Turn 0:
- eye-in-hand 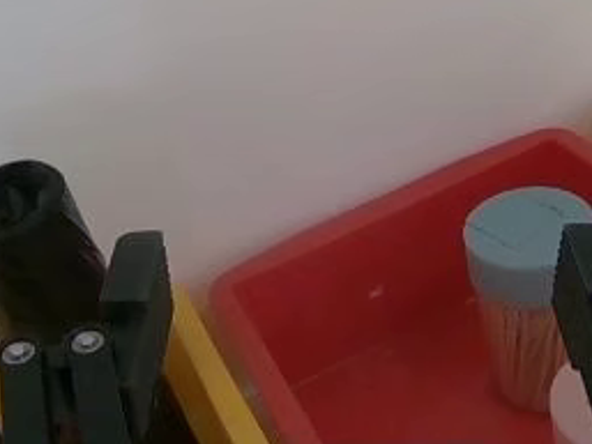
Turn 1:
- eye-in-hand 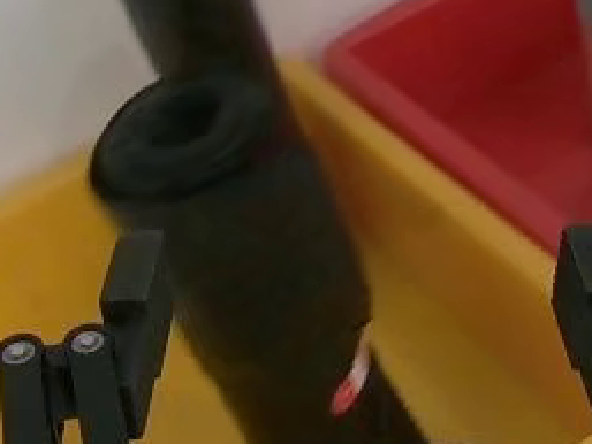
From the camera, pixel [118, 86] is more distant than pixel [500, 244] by one hundred eighteen millimetres.
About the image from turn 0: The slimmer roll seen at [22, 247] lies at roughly two hundred eighty-two millimetres from the camera.
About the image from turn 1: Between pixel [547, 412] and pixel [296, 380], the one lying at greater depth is pixel [547, 412].
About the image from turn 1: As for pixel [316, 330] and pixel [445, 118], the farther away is pixel [445, 118].
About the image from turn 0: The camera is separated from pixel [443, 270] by four hundred thirty-three millimetres.
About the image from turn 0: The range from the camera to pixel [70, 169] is three hundred seventy-four millimetres.
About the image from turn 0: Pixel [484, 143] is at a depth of four hundred thirty-four millimetres.
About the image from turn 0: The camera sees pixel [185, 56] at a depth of three hundred sixty-two millimetres.
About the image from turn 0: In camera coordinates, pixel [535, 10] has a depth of four hundred eleven millimetres.
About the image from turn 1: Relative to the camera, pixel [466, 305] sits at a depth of three hundred twenty-one millimetres.
